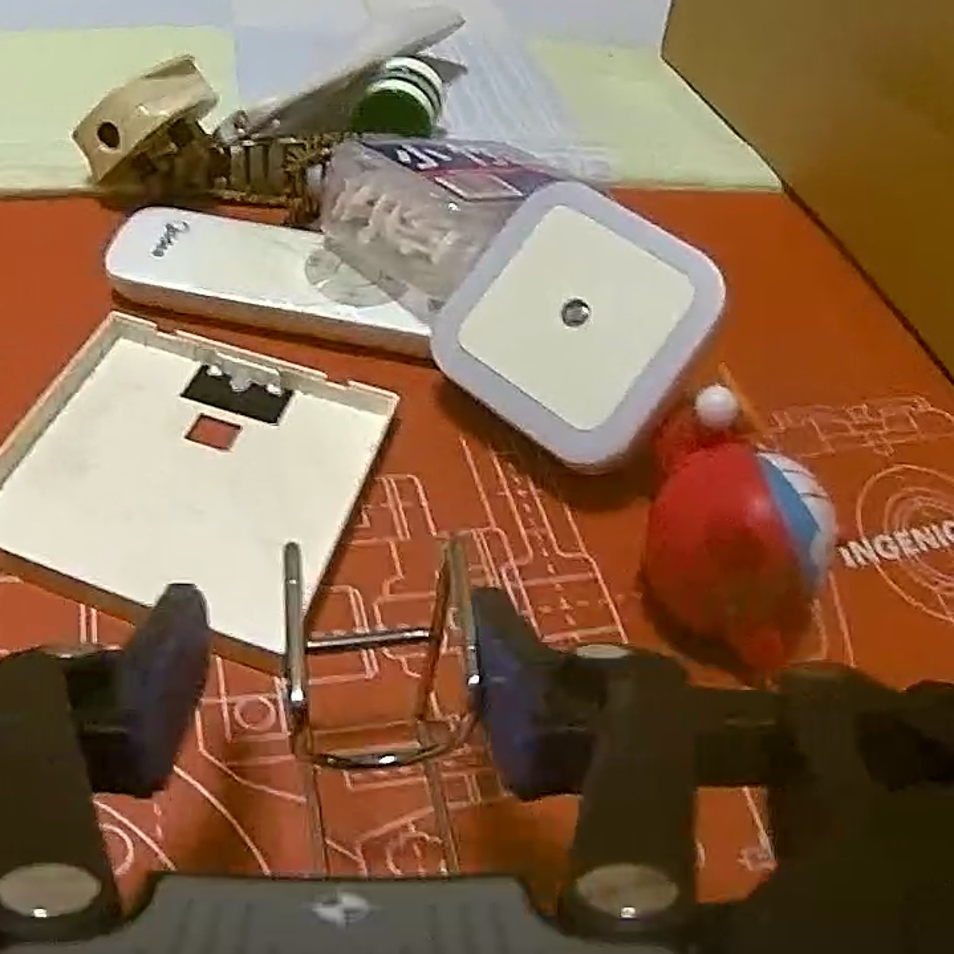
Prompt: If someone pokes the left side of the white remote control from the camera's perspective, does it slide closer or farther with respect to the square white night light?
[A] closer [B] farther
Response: [A] closer

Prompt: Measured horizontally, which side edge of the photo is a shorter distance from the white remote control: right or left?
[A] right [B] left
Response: [B] left

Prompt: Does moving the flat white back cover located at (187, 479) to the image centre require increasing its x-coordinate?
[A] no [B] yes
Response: [B] yes

